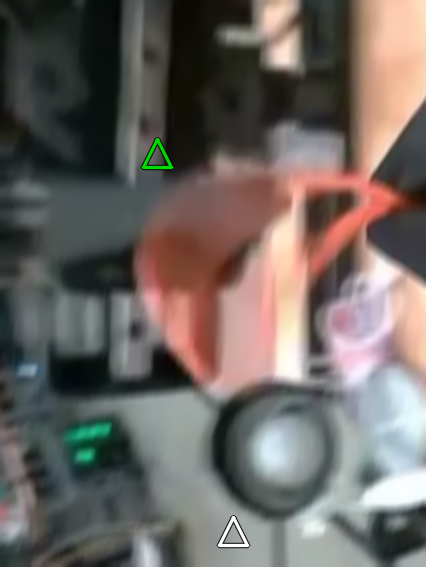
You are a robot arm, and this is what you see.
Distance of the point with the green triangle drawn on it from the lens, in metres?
0.188

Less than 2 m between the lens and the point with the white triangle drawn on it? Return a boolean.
false

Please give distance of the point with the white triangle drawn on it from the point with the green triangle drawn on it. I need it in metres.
3.621

